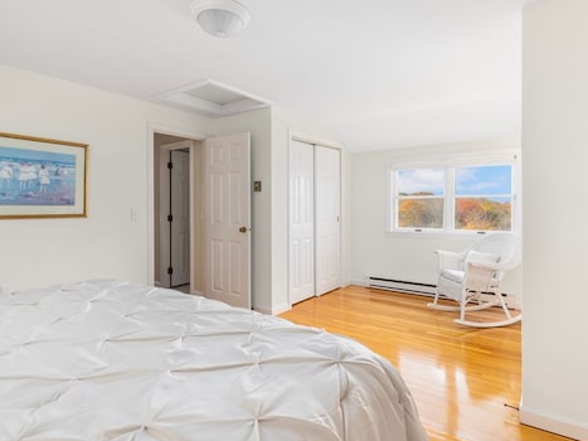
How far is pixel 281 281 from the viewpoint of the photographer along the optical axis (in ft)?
13.0

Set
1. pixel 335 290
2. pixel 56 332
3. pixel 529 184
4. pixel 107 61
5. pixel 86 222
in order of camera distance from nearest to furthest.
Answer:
pixel 56 332 < pixel 529 184 < pixel 107 61 < pixel 86 222 < pixel 335 290

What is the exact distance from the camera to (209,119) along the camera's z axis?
14.0 ft

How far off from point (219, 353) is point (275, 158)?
2947mm

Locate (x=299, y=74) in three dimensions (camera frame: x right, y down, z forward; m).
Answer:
(0.04, -1.23, 2.87)

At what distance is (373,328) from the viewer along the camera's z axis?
343 cm

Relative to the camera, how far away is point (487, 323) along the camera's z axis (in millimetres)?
3505

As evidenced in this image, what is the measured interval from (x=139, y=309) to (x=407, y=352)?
2.18 metres

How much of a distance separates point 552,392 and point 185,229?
473cm

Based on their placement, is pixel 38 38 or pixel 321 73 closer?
pixel 38 38

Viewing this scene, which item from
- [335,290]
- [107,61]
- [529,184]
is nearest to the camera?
[529,184]

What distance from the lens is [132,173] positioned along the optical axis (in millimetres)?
3525

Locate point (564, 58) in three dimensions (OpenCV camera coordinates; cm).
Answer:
(144, -86, 179)

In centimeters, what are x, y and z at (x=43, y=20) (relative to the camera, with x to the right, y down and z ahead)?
(-148, -119, 204)

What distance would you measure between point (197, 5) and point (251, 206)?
2.37 m

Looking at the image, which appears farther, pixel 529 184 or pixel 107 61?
pixel 107 61

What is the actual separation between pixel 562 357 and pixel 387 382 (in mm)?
1379

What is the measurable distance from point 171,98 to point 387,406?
339 cm

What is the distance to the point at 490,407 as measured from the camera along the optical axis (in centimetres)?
209

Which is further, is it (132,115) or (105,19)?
(132,115)

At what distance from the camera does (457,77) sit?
2.91 m

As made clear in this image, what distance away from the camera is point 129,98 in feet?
11.4

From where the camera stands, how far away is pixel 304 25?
2066 mm
